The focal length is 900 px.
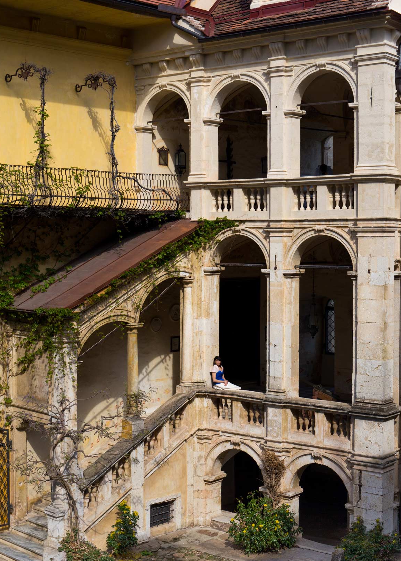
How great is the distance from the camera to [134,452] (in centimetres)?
1906

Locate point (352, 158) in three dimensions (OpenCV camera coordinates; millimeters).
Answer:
(3936, -3169, 23459)

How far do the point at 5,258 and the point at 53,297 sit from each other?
172 cm

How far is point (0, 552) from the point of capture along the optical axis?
18.7m

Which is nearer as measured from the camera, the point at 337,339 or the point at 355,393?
the point at 355,393

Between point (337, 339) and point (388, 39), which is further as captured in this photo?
point (337, 339)

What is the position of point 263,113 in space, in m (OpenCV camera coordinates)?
(1.37, -3.64, 19.66)

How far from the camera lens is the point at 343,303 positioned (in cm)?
2425

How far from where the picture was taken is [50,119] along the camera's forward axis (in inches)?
817

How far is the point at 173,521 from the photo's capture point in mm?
20538

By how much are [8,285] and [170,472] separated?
553 cm

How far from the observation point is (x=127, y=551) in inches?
732

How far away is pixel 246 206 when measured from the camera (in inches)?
804

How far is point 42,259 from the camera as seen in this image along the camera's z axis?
20.5m

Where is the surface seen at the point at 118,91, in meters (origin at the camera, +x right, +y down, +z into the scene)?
(-2.01, -4.62, 22.05)

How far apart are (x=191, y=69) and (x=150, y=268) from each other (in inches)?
193

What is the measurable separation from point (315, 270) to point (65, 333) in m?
8.95

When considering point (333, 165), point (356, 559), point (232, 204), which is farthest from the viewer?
point (333, 165)

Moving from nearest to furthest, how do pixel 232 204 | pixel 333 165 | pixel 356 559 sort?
pixel 356 559, pixel 232 204, pixel 333 165

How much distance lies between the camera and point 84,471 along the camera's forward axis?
18.3 meters

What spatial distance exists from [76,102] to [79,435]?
7.97 metres

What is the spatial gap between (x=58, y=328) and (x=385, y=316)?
6.60 metres

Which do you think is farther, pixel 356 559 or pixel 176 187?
pixel 176 187
